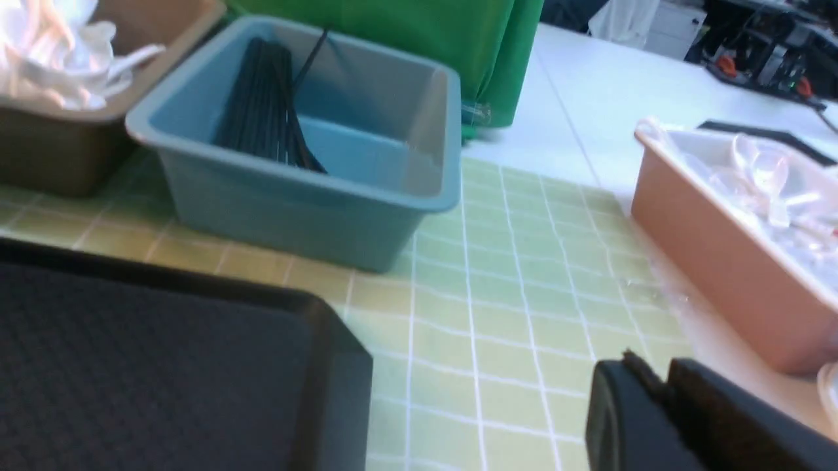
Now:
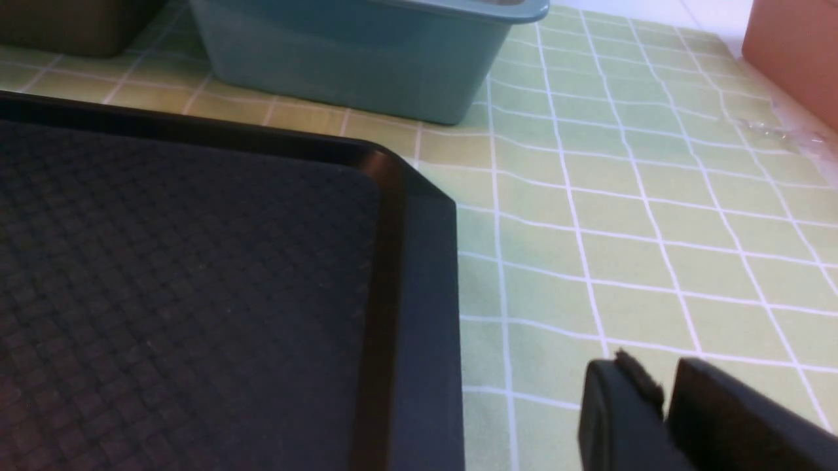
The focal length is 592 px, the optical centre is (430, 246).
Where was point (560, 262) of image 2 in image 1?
[459, 405]
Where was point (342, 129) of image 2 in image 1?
[285, 277]
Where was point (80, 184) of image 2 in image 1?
[53, 325]
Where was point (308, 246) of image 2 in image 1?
[245, 388]
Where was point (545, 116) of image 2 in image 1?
[460, 267]
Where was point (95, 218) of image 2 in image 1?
[64, 358]
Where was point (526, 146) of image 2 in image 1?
[442, 294]
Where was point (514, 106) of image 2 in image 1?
[436, 255]
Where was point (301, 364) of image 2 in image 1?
out of view
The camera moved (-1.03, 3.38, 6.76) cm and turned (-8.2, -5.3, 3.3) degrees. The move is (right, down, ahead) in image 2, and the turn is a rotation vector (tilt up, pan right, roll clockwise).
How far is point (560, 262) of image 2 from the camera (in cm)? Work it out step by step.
In image 1: (459, 405)
Lens distortion: small
Without the rotation = (459, 405) rotated by (8.2, 5.3, -3.3) degrees = (519, 315)
Shift in y = 315 - 262 = 53 px
Pixels from centre = 315 - 246 = 69 px
Depth = (focal length * move down - pixels from centre * move ahead) / shift = (592 * 3.38 - 69 * 6.76) / 53 = (2000.96 - 466.44) / 53 = 1534.52 / 53 = 29.0 cm
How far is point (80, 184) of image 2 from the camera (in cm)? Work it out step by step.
In image 1: (53, 325)
Lens distortion: small
Without the rotation = (53, 325) rotated by (8.2, 5.3, -3.3) degrees = (132, 257)
Shift in y = 257 - 184 = 73 px
Pixels from centre = 257 - 246 = 11 px
Depth = (focal length * move down - pixels from centre * move ahead) / shift = (592 * 3.38 - 11 * 6.76) / 73 = (2000.96 - 74.36) / 73 = 1926.6 / 73 = 26.4 cm
